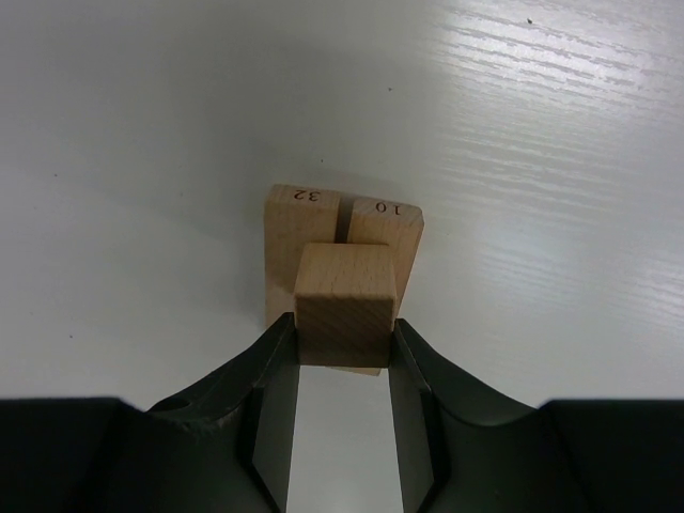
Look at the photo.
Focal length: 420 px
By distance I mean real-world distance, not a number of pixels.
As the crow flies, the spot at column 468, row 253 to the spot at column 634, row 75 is 7.4 centimetres.
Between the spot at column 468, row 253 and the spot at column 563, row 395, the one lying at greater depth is the spot at column 563, row 395.
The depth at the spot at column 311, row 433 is 22.6 centimetres.
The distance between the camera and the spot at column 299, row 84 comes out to 13.0 centimetres.
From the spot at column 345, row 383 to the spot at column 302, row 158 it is 11.1 centimetres.
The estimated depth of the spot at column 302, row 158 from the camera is 14.3 centimetres.
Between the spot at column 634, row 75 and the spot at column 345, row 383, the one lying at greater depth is the spot at column 345, row 383.
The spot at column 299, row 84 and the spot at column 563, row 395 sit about 17.7 centimetres from each other.
